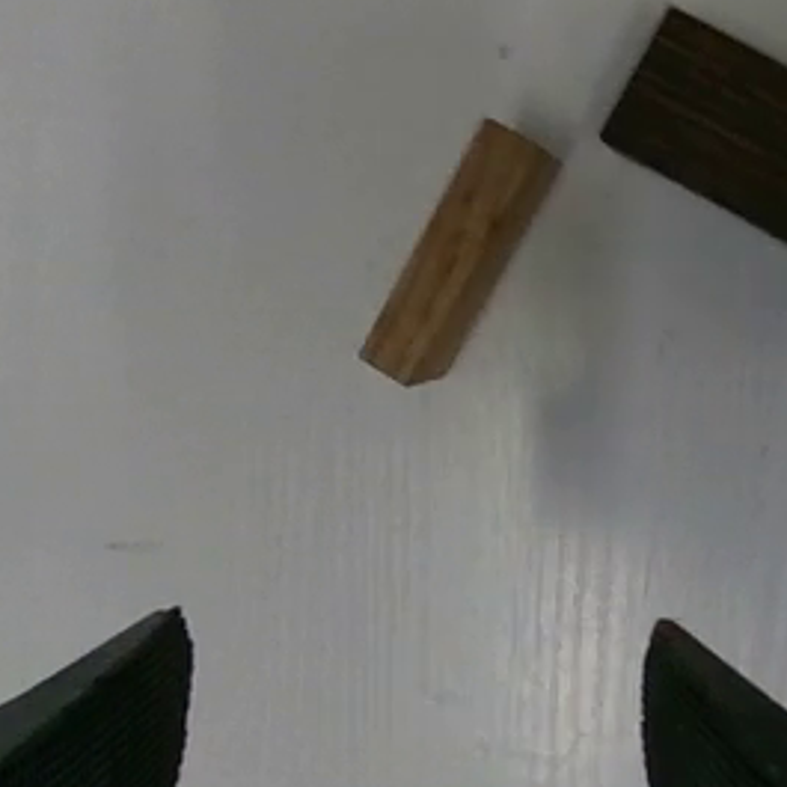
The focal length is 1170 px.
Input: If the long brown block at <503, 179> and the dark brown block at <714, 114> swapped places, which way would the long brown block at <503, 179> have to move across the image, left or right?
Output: right
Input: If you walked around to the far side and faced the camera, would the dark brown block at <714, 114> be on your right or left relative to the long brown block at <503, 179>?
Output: left
